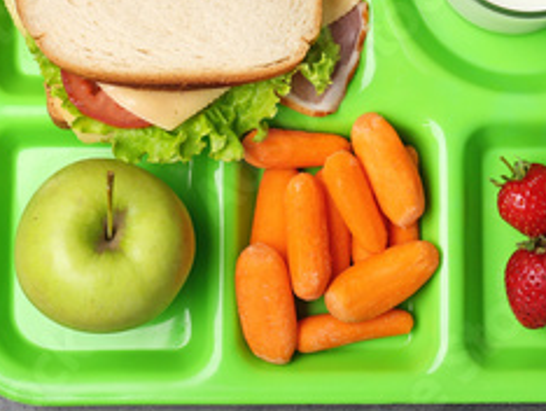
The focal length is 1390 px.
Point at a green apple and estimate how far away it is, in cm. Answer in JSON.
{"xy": [103, 246], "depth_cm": 54.6}
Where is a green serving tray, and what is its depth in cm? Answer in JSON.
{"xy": [439, 117], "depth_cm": 57.9}
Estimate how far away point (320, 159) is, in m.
0.578
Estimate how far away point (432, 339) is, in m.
0.579
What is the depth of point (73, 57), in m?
0.560
